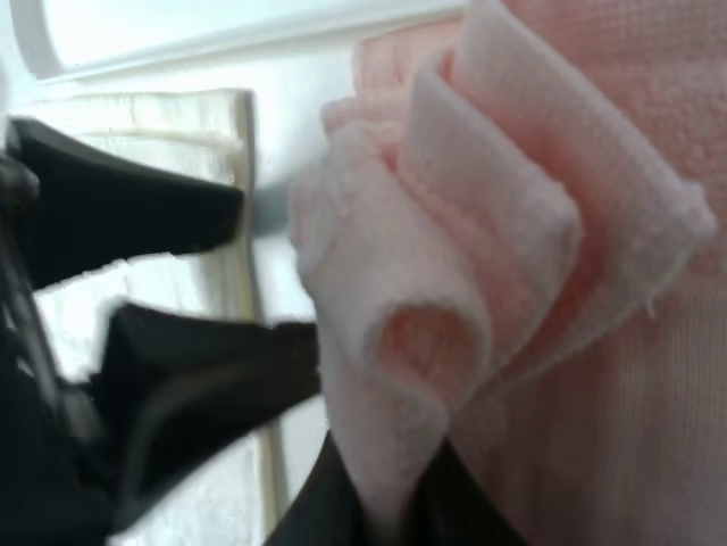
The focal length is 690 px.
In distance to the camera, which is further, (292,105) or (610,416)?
(292,105)

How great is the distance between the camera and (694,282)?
0.129 metres

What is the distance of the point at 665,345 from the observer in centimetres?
13.3

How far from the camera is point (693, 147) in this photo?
12.3 cm

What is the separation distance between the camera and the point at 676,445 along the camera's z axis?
13.6 centimetres

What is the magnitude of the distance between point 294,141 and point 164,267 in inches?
4.05

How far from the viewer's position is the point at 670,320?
132 mm

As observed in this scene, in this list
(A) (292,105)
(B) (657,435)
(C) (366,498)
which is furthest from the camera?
(A) (292,105)

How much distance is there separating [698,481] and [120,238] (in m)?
0.167

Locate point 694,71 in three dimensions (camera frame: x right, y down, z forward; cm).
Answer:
(5.6, -3.5, 12.0)

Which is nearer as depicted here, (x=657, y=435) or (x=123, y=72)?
(x=657, y=435)

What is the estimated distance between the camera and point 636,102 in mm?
124

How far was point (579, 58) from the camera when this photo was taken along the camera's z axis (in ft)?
0.410

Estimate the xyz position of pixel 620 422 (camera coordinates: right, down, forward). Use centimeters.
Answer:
(5.0, 2.9, 13.7)

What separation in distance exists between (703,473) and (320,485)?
0.271ft

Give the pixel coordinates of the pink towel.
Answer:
(477, 262)

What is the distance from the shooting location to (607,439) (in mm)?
138

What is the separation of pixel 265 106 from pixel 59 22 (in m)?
0.155
